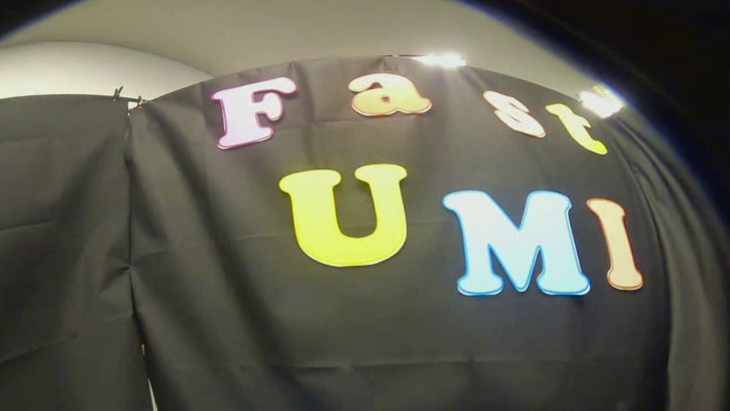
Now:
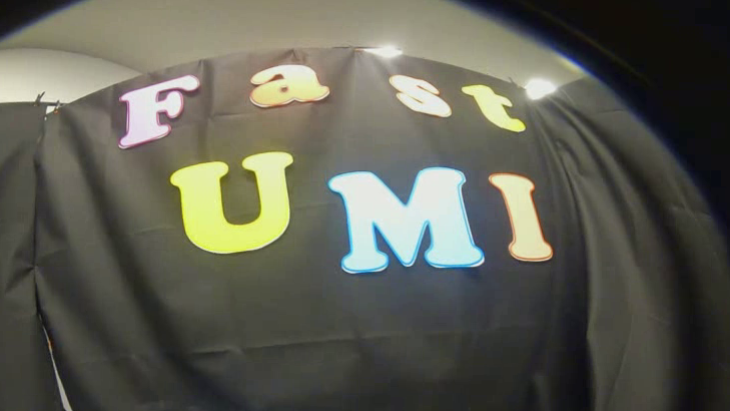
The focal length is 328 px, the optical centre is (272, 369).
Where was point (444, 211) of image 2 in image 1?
[554, 236]
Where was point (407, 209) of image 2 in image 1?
[520, 232]
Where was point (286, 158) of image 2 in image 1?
[400, 171]
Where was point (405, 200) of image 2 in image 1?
[517, 223]
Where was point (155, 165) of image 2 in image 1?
[260, 169]
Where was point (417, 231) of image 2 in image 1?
[530, 255]
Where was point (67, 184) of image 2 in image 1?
[163, 184]
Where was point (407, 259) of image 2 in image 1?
[520, 283]
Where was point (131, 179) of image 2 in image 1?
[235, 182]
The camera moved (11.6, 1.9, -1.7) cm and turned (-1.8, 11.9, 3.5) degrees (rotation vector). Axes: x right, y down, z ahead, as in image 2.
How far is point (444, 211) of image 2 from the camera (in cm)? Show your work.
Match in image 1: (554, 236)
Lens distortion: too large to triangulate
Depth by eye ≈ 64.9 cm
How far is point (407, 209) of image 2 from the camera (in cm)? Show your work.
Match in image 1: (520, 232)
Lens distortion: too large to triangulate
Depth by eye ≈ 67.1 cm
